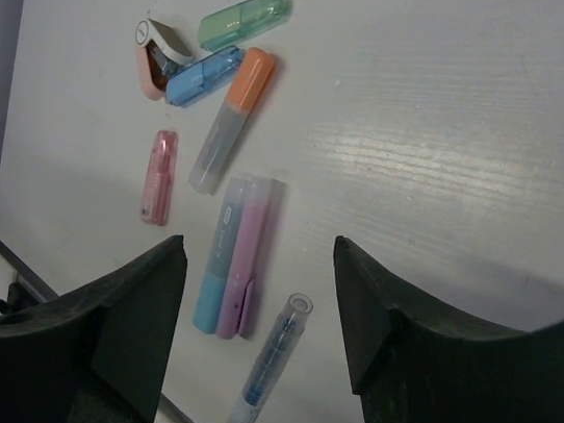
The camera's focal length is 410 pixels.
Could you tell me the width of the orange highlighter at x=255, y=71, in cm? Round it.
The orange highlighter at x=255, y=71 has a width of 2 cm.

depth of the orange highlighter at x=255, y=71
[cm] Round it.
Seen from the camera, the orange highlighter at x=255, y=71 lies at a depth of 28 cm.

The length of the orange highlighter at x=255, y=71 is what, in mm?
The estimate for the length of the orange highlighter at x=255, y=71 is 118 mm.

